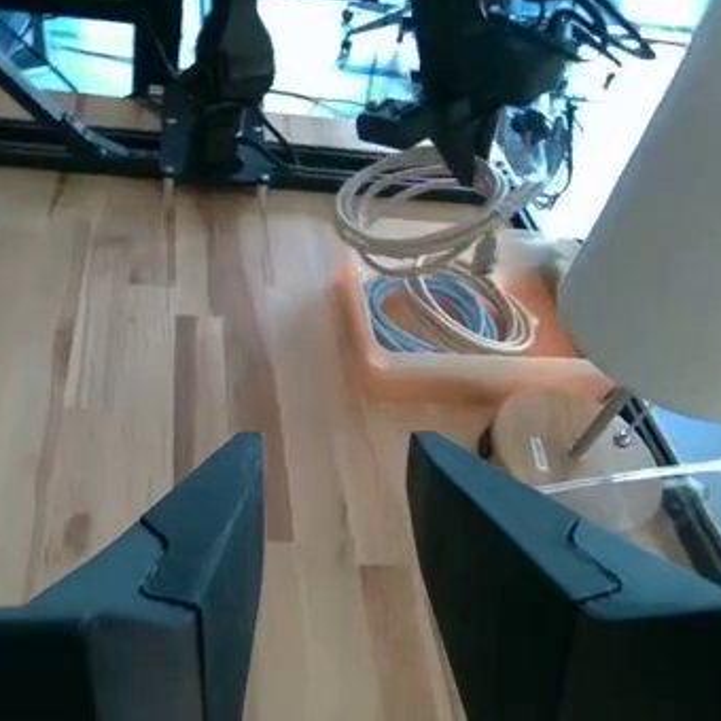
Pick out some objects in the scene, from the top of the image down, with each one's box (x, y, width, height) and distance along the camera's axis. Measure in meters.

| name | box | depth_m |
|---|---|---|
| orange tray | [337, 231, 276, 172] | 0.591 |
| blue cable bundle | [367, 274, 131, 78] | 0.693 |

